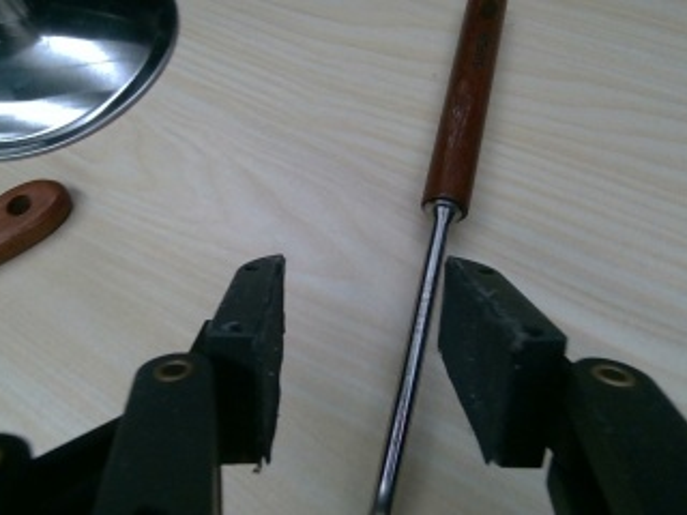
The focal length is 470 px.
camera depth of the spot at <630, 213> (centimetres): 18
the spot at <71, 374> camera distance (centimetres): 16
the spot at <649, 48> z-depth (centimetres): 22
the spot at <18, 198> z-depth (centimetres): 18
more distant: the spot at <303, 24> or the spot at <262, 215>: spot at <303, 24>
